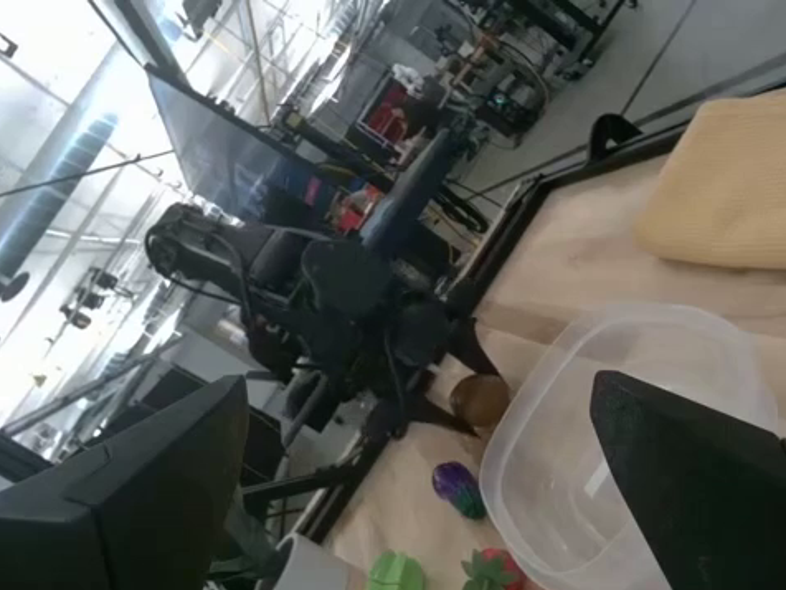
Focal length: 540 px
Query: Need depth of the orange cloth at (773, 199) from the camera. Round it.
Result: 32 centimeters
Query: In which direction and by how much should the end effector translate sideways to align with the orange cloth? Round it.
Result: right by 23 centimeters
